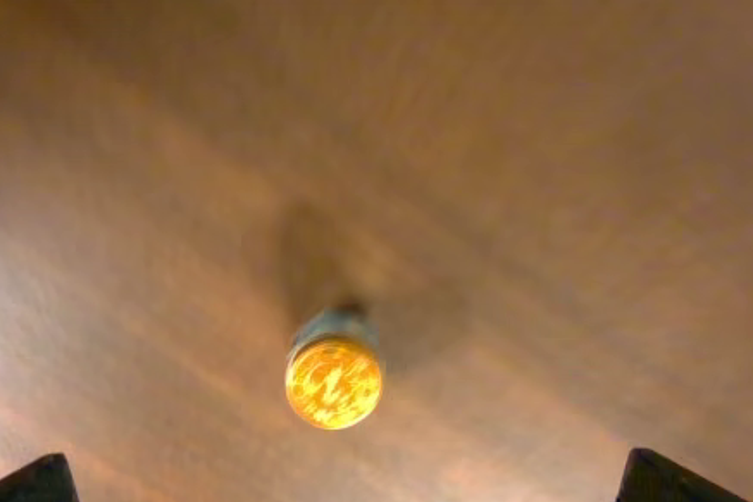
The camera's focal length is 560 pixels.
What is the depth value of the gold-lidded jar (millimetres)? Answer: 239 mm
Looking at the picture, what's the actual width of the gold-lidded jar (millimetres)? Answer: 40 mm
